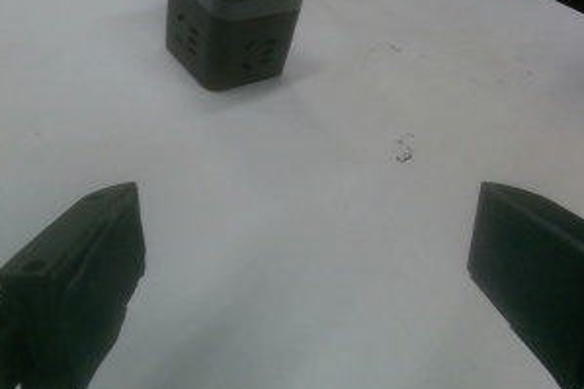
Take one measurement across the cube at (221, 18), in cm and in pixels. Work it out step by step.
Physical size ≈ 7.6 cm
Endpoints: (166, 18), (297, 18)
Size in the image = 297 - 166 = 131 px
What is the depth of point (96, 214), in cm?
7.9
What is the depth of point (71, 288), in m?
0.064
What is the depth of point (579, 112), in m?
0.329
